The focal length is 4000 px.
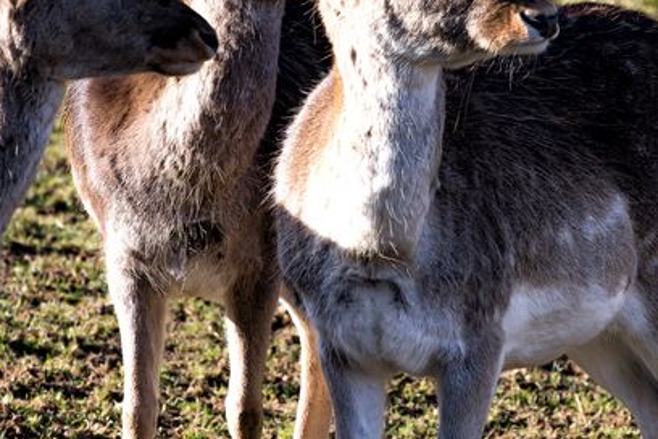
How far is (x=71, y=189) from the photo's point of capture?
82.7 ft

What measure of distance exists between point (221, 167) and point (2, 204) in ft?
8.09

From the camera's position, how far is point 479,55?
14.4 metres

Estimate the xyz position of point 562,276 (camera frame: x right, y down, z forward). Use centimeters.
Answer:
(93, 23, 1602)

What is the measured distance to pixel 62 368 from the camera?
20.9 meters

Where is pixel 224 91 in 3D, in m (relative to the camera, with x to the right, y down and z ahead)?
(-0.43, -0.53, 16.53)

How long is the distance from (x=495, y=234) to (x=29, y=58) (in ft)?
7.65

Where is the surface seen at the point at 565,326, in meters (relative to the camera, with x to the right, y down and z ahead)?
(0.95, 0.43, 16.06)

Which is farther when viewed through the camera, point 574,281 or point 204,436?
point 204,436

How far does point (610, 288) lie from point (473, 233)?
1.05m

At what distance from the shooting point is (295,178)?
51.9 ft

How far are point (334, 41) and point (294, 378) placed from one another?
6.46 m

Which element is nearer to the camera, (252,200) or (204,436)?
(252,200)

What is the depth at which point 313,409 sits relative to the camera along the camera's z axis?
1820cm

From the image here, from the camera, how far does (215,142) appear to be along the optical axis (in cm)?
1658

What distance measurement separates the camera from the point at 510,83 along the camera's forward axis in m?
17.0

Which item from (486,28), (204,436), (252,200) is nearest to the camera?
(486,28)

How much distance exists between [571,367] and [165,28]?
770cm

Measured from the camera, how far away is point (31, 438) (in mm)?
19674

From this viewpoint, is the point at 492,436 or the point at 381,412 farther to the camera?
the point at 492,436

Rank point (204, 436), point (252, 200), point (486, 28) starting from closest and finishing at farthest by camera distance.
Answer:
1. point (486, 28)
2. point (252, 200)
3. point (204, 436)

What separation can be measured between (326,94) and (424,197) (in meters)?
1.28

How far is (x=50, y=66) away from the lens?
14.3 meters
